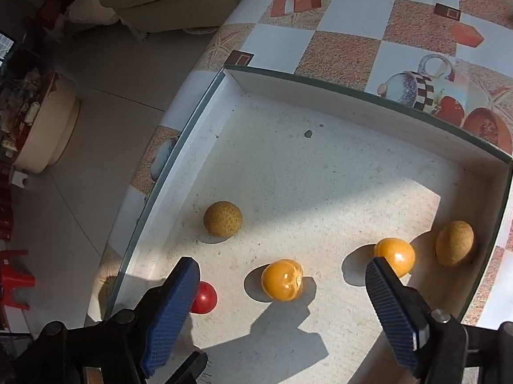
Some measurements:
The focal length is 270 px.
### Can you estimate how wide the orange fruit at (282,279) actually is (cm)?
2.4 cm.

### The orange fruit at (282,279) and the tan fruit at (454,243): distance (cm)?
9.5 cm.

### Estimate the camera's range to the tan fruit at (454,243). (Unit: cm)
11.9 cm.

